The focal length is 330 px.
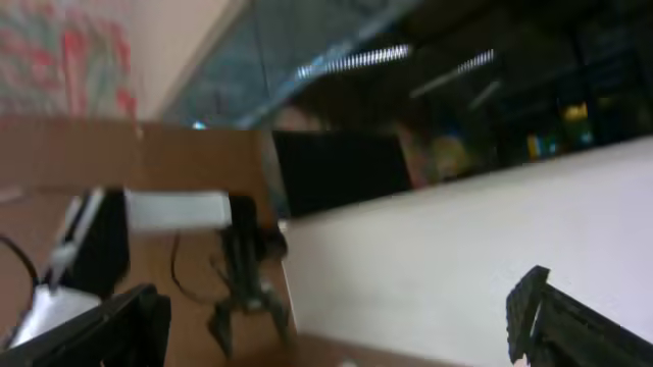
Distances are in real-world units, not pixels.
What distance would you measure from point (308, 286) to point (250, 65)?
4.959ft

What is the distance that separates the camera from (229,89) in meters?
2.08

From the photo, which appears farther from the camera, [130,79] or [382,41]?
[382,41]

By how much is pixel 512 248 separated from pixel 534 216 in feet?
0.22

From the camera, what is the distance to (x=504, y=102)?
8.595 feet

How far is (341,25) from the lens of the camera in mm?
2026

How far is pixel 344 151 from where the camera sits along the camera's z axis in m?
1.32

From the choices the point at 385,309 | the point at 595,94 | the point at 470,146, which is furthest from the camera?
the point at 470,146

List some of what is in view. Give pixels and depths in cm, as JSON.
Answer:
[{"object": "wall", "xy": [337, 326], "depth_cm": 91.4}]

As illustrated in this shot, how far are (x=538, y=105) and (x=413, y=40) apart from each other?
1.06m

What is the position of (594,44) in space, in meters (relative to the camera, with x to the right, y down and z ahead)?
(1.821, -0.928, 2.204)

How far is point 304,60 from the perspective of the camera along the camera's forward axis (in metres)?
2.14

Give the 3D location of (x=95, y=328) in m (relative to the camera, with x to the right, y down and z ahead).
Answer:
(-0.045, 0.029, 0.065)

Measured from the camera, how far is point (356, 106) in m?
2.88

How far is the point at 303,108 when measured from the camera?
2.62 metres

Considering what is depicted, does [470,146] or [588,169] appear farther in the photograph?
[470,146]

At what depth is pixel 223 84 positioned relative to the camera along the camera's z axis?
80.52 inches

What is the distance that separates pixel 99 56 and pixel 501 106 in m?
2.75
